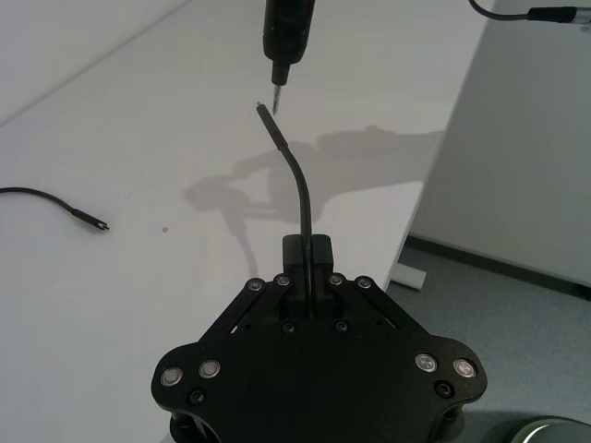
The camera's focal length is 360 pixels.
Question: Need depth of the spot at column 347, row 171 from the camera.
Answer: 321mm

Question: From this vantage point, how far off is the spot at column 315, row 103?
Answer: 394mm

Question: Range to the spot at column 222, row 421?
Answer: 85mm

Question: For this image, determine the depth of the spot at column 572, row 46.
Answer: 648mm

